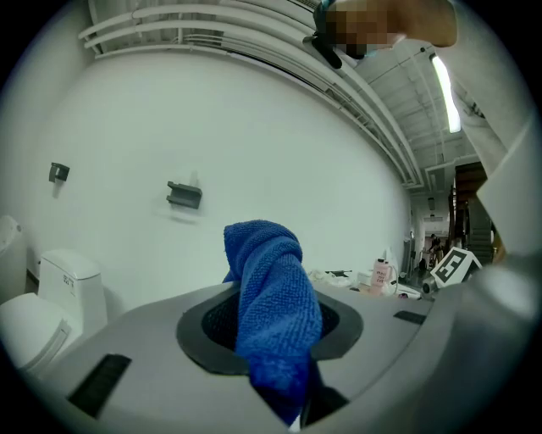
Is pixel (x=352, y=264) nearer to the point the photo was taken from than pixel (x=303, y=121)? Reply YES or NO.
NO

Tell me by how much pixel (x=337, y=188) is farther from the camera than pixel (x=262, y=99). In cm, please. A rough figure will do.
24 centimeters

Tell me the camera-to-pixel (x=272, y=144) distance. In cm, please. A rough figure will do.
79 centimeters

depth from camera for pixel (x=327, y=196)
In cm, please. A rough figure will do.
96 centimeters

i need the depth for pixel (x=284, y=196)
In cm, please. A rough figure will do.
81 centimeters

